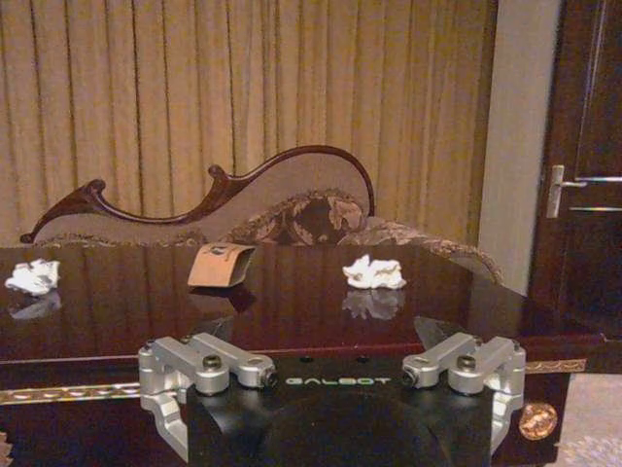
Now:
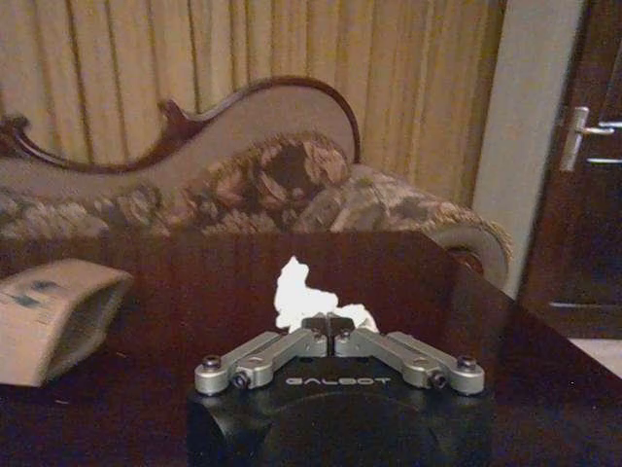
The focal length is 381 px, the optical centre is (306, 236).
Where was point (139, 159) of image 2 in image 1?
[189, 212]
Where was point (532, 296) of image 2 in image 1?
hidden
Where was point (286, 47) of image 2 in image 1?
[309, 122]
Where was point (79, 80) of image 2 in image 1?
[139, 151]
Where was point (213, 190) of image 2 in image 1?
[253, 236]
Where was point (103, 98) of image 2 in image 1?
[157, 166]
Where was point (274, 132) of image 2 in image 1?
[303, 190]
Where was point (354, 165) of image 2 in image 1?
[369, 217]
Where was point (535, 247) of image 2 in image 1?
[533, 286]
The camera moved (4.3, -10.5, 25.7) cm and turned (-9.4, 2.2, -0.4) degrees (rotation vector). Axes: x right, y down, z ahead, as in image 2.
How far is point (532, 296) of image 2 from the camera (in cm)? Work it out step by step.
Match in image 1: hidden, so can't triangulate
Estimated depth ≈ 166.8 cm
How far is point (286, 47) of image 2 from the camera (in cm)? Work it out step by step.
Match in image 1: (309, 122)
Lens distortion: small
Corrected for the turn = (309, 122) rotated by (9.4, -2.2, 0.4) degrees = (295, 50)
Disparity in x = 295 − 286 = 9 px, too small to triangulate
Estimated depth ≈ 200.2 cm
